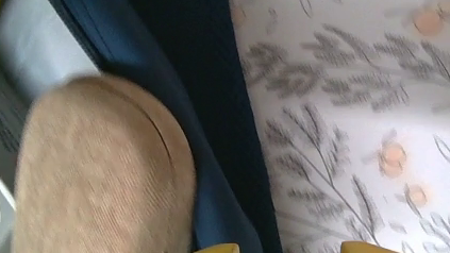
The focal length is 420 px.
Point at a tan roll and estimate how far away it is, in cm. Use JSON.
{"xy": [90, 189], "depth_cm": 12.0}
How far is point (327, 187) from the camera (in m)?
0.189
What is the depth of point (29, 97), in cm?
19.1
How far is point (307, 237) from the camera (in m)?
0.190
